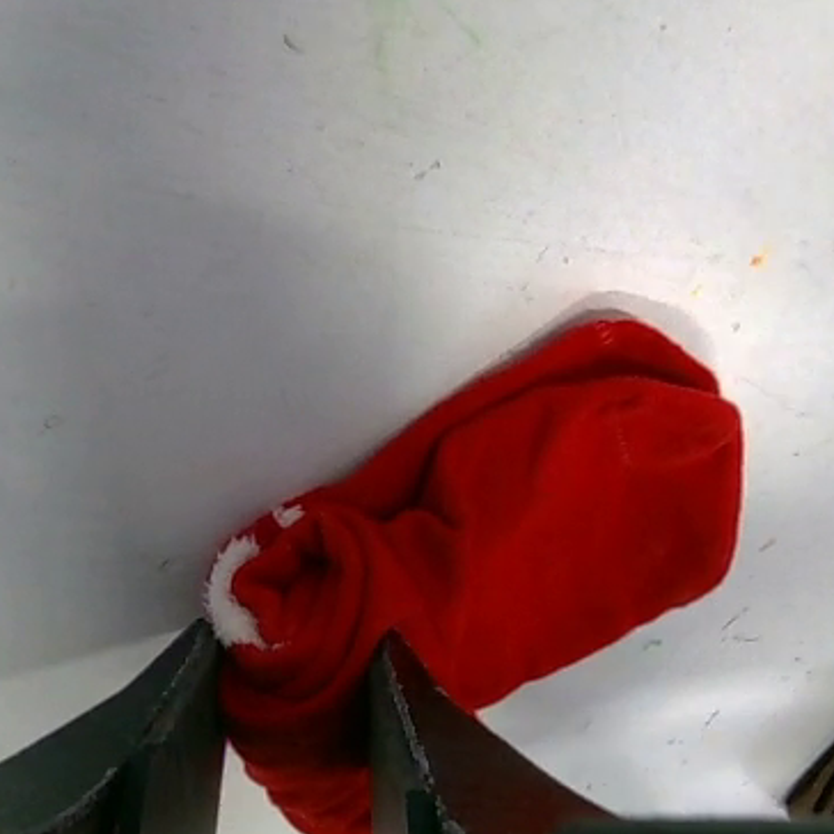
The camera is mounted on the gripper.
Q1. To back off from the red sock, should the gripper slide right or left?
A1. left

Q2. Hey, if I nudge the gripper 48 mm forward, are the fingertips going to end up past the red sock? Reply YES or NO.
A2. YES

